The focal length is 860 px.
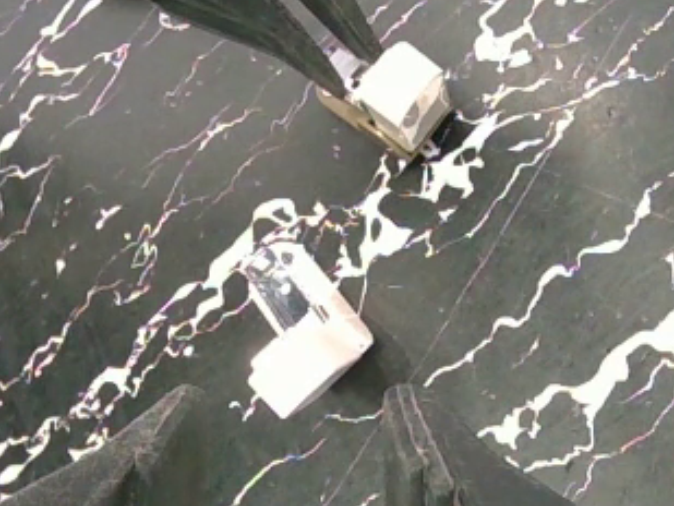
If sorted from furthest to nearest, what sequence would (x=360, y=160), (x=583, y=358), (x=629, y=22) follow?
(x=360, y=160)
(x=629, y=22)
(x=583, y=358)

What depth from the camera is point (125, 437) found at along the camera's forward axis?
0.114m

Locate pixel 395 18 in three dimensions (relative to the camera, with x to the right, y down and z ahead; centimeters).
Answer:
(2.4, -9.5, 35.6)

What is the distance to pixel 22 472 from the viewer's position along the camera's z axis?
1.247ft

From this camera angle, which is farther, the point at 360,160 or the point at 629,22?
the point at 360,160

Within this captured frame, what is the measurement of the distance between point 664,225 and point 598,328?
0.038 m

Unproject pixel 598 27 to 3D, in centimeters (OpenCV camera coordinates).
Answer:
(9.2, -7.9, 30.7)

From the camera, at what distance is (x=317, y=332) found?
295 millimetres

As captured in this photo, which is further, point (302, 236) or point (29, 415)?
point (29, 415)

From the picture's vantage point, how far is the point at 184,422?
0.139m

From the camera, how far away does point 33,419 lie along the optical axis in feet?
1.272

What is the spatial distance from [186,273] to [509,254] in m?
0.144

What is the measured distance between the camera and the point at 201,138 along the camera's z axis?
391mm

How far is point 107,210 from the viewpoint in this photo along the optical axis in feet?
1.337

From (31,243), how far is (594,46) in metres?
0.281

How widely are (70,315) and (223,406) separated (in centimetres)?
10.5

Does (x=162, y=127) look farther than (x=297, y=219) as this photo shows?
Yes

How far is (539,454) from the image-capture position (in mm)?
267

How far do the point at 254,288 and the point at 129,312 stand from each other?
0.080m

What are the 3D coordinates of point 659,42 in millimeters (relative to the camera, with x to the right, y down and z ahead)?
(109, -71, 293)

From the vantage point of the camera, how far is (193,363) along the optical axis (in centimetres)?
35.0

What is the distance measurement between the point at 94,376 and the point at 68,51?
0.188 m

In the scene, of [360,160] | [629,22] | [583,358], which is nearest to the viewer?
[583,358]
